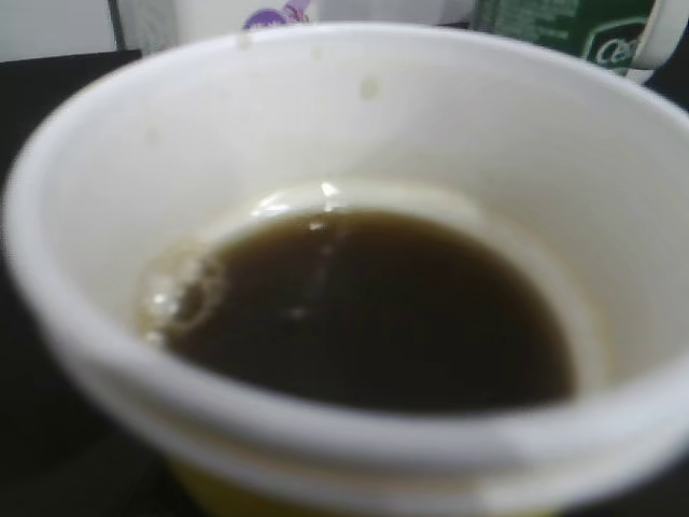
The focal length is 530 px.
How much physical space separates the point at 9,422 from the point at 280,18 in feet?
0.471

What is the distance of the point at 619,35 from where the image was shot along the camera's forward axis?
166 millimetres

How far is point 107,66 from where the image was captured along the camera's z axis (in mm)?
263

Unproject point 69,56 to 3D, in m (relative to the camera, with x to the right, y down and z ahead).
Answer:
(-0.138, -0.093, 0.269)

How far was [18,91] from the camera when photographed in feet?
0.780

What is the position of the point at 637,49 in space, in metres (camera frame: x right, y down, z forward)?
(0.098, -0.064, 0.178)

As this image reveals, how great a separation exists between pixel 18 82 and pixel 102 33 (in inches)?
2.00

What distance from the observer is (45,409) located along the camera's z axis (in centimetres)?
12.1

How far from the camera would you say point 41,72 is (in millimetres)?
253

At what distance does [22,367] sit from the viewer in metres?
0.130

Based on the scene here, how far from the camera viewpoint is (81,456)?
0.113m

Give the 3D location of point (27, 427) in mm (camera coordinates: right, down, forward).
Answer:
(-70, 41, 118)

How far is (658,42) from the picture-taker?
254mm

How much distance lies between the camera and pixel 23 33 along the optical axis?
25.8 cm
